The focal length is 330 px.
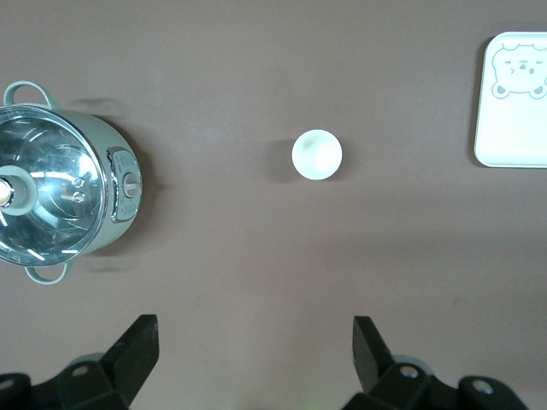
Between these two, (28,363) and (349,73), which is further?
(28,363)

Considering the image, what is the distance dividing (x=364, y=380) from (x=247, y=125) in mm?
516

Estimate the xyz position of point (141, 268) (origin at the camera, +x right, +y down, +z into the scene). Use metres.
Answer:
(-0.260, 0.116, 0.638)

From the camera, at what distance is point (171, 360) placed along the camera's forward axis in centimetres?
66.5

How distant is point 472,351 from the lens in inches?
25.10

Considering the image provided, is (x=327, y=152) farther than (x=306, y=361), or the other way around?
(x=306, y=361)

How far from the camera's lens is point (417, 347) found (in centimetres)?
64.0

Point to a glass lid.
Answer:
(60, 196)

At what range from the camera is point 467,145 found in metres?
0.58

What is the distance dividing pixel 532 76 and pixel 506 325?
0.45 m

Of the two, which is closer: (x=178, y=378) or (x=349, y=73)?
(x=349, y=73)

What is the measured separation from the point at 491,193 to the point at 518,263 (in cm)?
14.4

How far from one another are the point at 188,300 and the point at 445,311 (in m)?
0.49

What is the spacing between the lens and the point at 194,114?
1.938 ft

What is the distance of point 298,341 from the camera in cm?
64.8

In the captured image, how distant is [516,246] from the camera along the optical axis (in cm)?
60.4

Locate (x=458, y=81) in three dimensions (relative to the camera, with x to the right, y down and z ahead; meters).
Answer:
(0.314, -0.219, 0.566)

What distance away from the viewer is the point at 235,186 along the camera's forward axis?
60.7 cm
